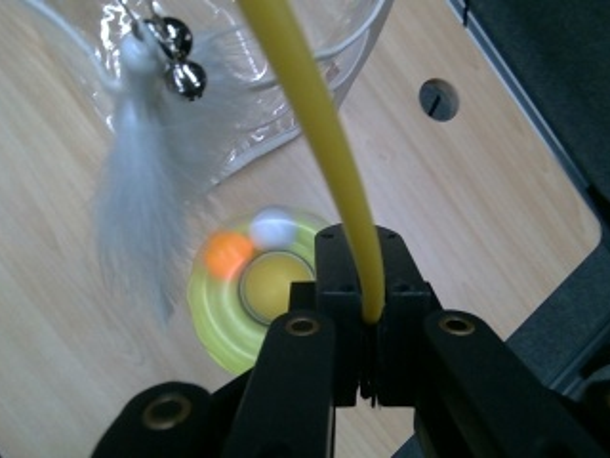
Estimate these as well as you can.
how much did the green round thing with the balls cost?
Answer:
can't tell from the photo
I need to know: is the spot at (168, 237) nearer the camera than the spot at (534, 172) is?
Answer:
yep
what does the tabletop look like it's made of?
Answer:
it looks like light wood or a wood-effect laminate.
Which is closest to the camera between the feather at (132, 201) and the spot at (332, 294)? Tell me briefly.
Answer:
The spot at (332, 294) is nearer.
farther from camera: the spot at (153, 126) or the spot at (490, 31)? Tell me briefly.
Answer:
the spot at (490, 31)
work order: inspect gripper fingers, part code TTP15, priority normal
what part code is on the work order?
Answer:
the part code is TTP15.
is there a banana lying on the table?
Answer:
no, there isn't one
